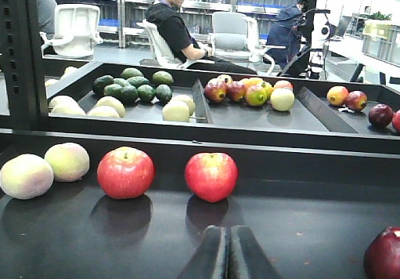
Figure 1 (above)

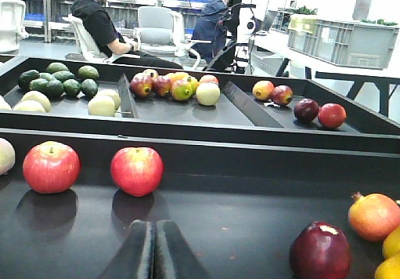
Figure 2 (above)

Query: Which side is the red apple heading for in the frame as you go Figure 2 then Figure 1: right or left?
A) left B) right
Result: B
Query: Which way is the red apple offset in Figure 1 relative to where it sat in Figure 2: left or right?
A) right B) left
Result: A
